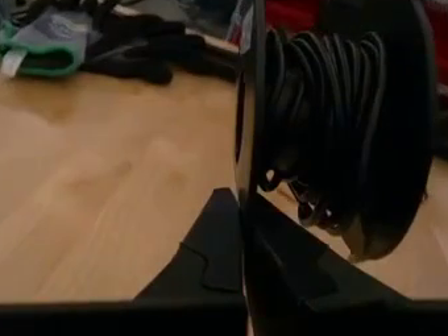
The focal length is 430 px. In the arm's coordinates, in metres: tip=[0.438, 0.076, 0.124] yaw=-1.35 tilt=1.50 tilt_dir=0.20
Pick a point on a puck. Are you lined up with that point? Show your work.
Puck: at (335, 122)
Going straight down, the gripper lands at: (245, 210)
Gap right in the image ≈ 0.011 m
Gap up in the image ≈ -0.001 m
Image right, in the arm's axes = (cos(yaw), sin(yaw)) = (cos(-1.35), sin(-1.35)) = (0.219, -0.976)
Image up, in the arm's axes = (-sin(yaw), cos(yaw)) = (0.976, 0.219)
Move = gap right × image right + gap up × image up = 0.011 × (0.219, -0.976) + (-0.001) × (0.976, 0.219) = (0.001, -0.011) m
Target = tip + move = (0.438, 0.076) + (0.001, -0.011) = (0.439, 0.065) m
Distance to move = √(0.001² + (-0.011)²) = 0.011 m
Lined up (within 0.02 m)? 0.011 < 0.02, so yes
